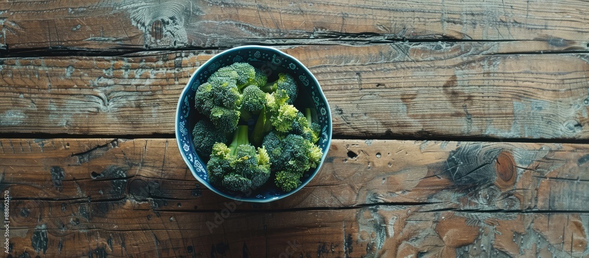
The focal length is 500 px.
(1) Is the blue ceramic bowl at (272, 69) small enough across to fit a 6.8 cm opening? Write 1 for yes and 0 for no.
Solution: 0
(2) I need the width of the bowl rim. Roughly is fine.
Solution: 16 cm
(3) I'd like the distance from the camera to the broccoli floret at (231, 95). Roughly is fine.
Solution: 48 cm
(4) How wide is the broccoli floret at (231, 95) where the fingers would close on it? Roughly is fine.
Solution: 7 cm
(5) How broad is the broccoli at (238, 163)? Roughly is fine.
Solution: 6 cm
